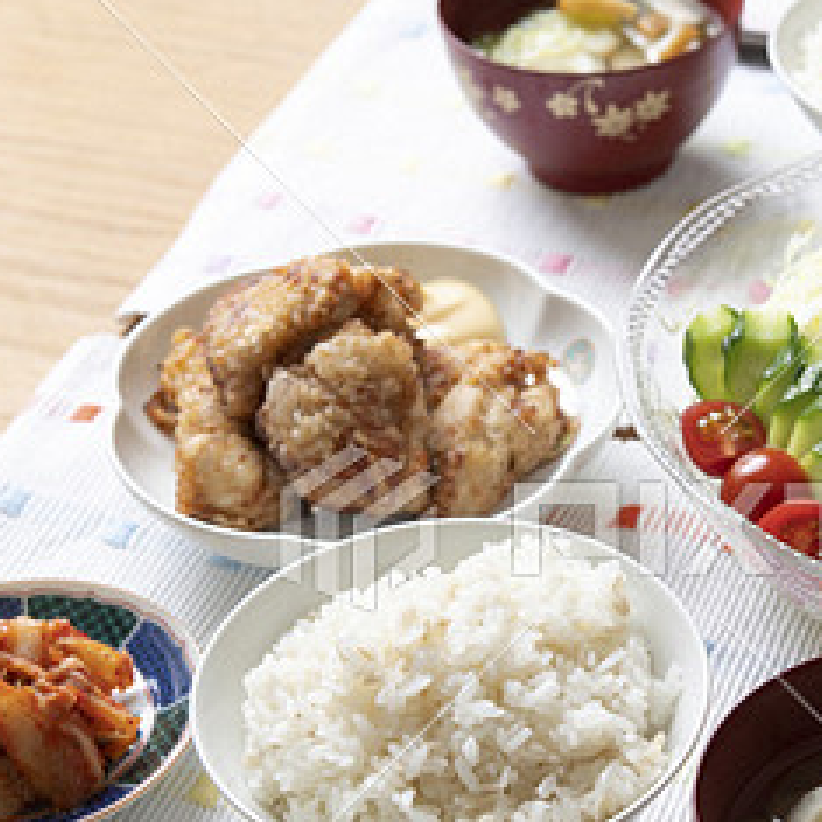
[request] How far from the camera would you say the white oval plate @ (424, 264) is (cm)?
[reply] It's roughly 75.7 centimetres from the lens.
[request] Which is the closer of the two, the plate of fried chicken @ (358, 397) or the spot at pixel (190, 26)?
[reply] That would be the plate of fried chicken @ (358, 397).
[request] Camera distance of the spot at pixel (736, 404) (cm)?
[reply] About 68.7 centimetres.
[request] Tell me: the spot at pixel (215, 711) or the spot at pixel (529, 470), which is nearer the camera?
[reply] It looks like the spot at pixel (215, 711) is nearer.
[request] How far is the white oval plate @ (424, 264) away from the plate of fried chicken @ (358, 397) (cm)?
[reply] Best guess: 9.6 centimetres.
